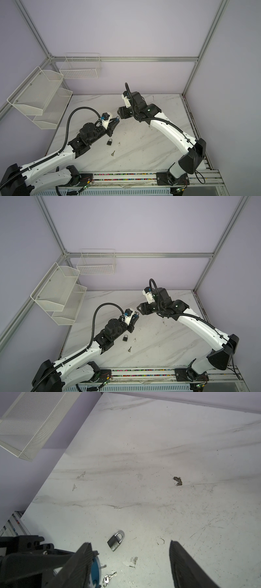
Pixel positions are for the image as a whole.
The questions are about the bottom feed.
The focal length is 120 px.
[INFO] the loose key at (110, 577) distance (gripper tips): 13.2 inches
[INFO] the dark grey padlock at (115, 542) L/R: left
[INFO] fingertip plane to the dark grey padlock at (115, 542): 7.3 inches
